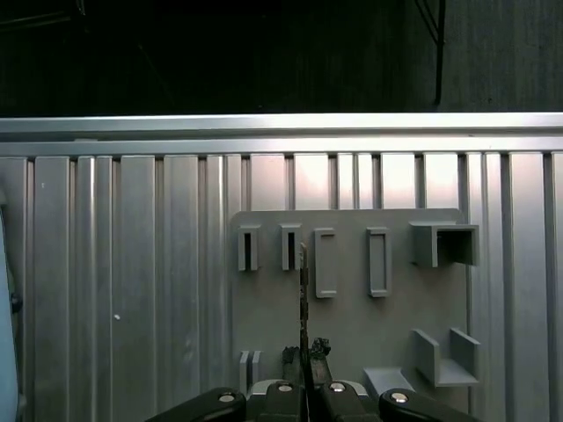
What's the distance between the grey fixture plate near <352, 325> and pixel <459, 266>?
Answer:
109 millimetres
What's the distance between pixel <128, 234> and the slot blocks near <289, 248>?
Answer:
146 millimetres
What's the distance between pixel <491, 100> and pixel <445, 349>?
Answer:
1119 millimetres
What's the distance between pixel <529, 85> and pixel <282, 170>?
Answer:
1236 millimetres
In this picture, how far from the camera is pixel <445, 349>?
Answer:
303 millimetres
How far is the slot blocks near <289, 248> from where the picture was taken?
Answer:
293 millimetres
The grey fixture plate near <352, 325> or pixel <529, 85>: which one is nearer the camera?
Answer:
the grey fixture plate near <352, 325>
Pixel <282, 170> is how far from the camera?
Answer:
315 millimetres
